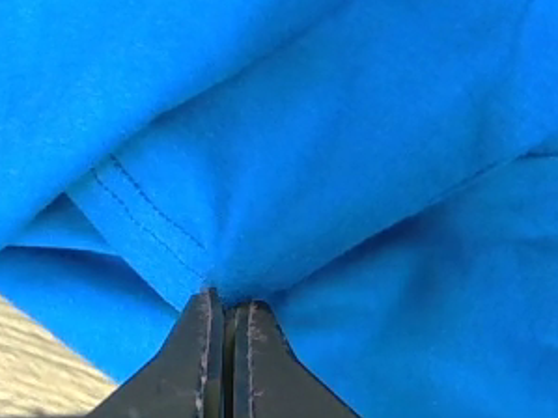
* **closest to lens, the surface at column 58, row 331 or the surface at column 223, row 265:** the surface at column 223, row 265
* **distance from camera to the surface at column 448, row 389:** 15 cm
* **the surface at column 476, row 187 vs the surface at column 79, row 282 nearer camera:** the surface at column 476, row 187
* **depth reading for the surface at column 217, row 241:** 15 cm
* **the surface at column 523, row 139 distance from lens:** 14 cm
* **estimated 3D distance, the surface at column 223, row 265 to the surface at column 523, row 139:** 6 cm
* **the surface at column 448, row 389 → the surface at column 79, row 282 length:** 9 cm
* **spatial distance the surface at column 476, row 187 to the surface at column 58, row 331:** 11 cm
